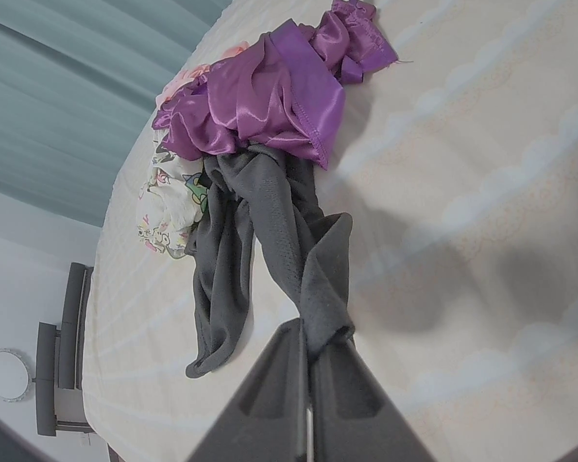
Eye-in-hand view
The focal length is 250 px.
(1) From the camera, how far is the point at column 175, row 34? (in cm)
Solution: 107.0
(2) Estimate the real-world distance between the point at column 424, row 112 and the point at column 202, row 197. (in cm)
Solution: 22.5
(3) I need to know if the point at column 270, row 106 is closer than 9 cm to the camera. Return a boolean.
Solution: false
